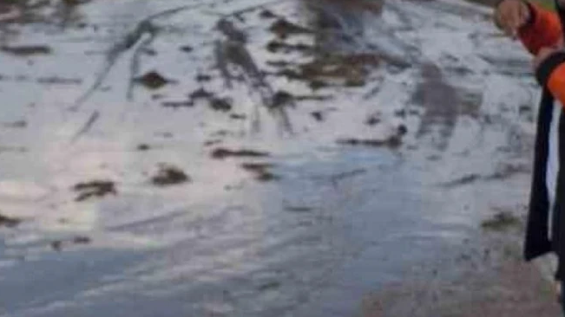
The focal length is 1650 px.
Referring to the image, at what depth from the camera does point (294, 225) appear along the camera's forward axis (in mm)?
10148

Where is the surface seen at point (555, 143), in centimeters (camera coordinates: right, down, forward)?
(78, -4, 471)

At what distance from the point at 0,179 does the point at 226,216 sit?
5.94 ft

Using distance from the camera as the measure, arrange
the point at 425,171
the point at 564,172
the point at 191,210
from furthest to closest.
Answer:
1. the point at 425,171
2. the point at 191,210
3. the point at 564,172

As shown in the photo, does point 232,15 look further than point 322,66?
Yes

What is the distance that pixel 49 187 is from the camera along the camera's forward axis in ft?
36.3

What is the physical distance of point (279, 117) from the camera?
15.1m

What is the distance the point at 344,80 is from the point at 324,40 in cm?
547

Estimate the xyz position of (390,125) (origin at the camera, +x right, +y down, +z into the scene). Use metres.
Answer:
(0.98, -0.30, 15.06)

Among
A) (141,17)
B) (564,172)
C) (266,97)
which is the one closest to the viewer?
(564,172)

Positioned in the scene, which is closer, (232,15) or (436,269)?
(436,269)

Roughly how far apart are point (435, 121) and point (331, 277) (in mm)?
7056

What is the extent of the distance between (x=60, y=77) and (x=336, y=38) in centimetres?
790

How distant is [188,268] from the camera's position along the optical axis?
888 cm

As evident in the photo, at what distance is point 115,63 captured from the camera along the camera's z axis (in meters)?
19.6

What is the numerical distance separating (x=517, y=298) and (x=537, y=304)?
0.57 feet

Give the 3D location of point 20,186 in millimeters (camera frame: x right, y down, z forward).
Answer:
(-1763, 190, 11050)

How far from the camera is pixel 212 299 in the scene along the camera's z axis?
8203 mm

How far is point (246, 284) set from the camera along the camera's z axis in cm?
856

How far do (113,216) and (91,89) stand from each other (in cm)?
668

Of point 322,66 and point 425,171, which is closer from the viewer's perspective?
point 425,171

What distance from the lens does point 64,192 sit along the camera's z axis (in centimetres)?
1090

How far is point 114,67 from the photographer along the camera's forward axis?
19.1 m
